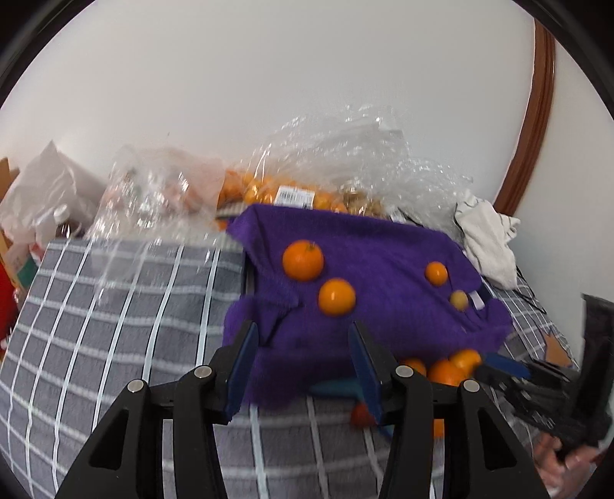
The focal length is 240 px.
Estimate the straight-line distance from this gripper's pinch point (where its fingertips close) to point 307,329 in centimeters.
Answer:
7.8

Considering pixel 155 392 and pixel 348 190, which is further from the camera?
pixel 348 190

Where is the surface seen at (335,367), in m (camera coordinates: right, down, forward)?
(0.024, 0.074, 0.160)

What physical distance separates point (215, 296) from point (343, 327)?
0.408 feet

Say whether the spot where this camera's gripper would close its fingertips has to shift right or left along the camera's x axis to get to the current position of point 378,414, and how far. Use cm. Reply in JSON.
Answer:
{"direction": "right", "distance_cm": 2.5}

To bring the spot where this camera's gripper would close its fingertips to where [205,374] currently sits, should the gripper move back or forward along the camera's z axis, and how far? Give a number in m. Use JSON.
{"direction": "back", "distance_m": 0.059}

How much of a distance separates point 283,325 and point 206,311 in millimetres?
72

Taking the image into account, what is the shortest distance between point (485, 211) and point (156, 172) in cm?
57.6

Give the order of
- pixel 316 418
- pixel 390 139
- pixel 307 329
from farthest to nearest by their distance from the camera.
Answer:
pixel 390 139
pixel 307 329
pixel 316 418

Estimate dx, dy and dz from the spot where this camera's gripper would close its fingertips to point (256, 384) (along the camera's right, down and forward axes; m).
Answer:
(-0.031, 0.045, 0.012)

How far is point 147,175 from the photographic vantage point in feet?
0.80

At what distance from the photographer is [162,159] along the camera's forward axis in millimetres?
251

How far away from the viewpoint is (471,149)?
42.6 cm

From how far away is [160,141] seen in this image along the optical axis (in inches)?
13.16

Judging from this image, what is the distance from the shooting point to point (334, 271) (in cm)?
27.2

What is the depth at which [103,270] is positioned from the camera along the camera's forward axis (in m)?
0.19

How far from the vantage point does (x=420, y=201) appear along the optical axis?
0.43 m

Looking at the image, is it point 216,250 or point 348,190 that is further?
point 348,190

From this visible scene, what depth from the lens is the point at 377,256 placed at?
0.31 metres

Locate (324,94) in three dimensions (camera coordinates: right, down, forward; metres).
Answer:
(0.038, -0.305, 0.336)

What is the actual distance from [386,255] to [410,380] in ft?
0.88

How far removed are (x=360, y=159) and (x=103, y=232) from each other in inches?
16.63

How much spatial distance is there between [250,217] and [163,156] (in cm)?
15.8

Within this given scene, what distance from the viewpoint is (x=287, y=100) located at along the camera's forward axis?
13.24 inches

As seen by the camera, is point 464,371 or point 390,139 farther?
point 390,139

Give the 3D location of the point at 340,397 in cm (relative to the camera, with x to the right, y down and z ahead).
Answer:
(3.0, 10.5, 16.7)

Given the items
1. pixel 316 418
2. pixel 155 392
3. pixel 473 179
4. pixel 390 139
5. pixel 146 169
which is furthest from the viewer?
pixel 473 179
